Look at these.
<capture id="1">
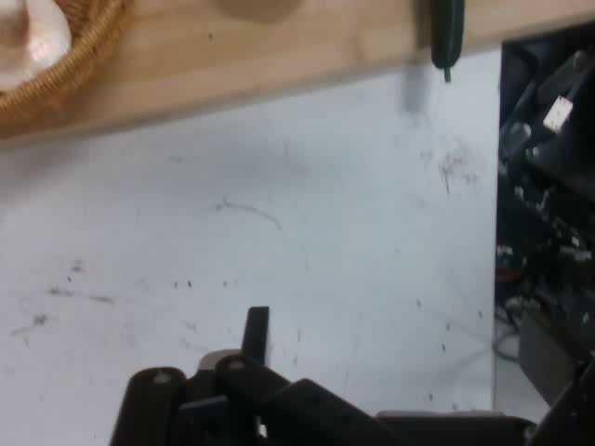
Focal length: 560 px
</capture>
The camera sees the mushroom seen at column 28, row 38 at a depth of 35.7 cm.
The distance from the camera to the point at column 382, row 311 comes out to 39.9 cm.
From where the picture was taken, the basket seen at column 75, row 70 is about 34.1 cm away.
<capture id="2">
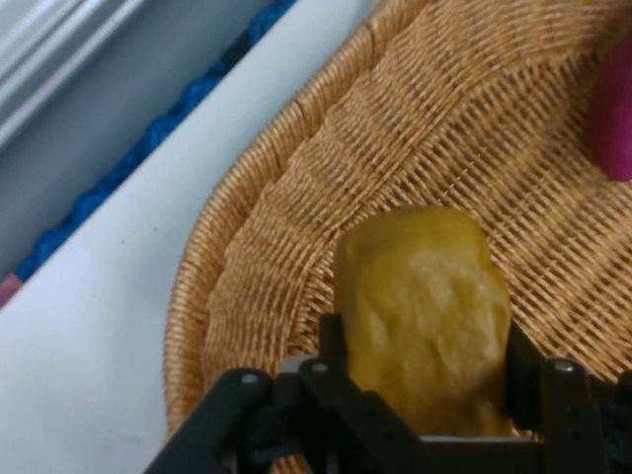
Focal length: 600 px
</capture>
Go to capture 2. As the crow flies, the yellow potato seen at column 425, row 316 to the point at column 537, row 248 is 17.5 cm.
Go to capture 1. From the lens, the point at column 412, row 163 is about 41.3 cm away.
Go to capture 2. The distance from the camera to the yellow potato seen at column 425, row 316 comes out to 15.1 cm.
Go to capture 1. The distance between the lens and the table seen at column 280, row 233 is 40.5 cm.
